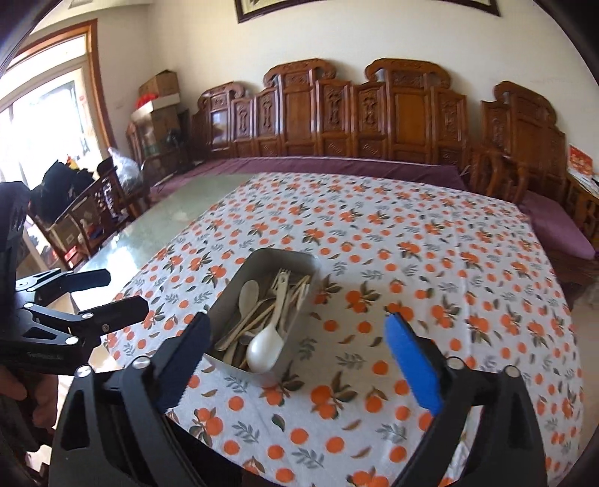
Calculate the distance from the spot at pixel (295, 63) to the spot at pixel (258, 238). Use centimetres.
135.4 cm

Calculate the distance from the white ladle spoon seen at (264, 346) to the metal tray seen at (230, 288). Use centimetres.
11.4 cm

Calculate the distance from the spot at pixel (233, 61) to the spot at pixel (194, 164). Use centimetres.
93.9 cm

